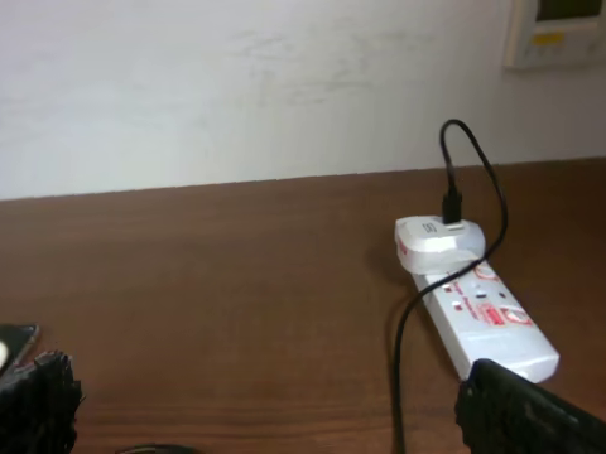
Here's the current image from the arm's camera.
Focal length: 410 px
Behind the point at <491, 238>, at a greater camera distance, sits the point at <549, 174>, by 141 mm.
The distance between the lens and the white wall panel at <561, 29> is 543 mm.
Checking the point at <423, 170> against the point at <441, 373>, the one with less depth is the point at <441, 373>.
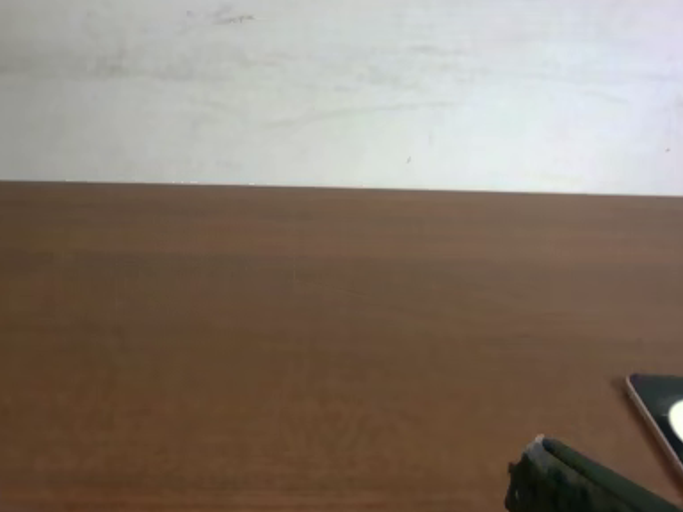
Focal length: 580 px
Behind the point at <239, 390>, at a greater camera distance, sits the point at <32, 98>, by 202 mm.
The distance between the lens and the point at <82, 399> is 321 mm.
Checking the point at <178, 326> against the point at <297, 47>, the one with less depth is the point at <178, 326>.
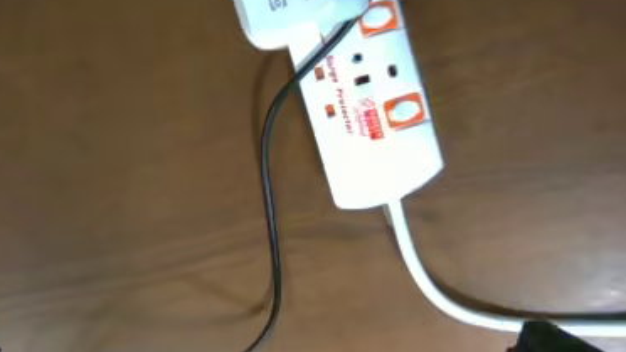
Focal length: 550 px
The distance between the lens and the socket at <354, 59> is 308 mm.
